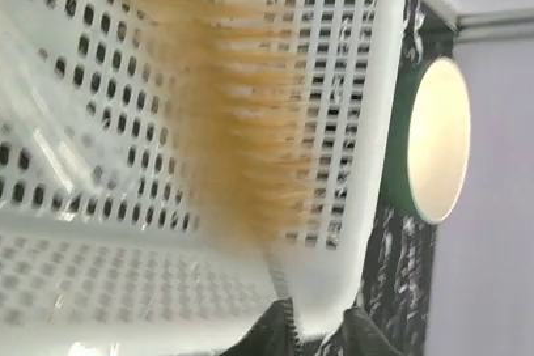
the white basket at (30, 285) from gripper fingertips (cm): 11.6
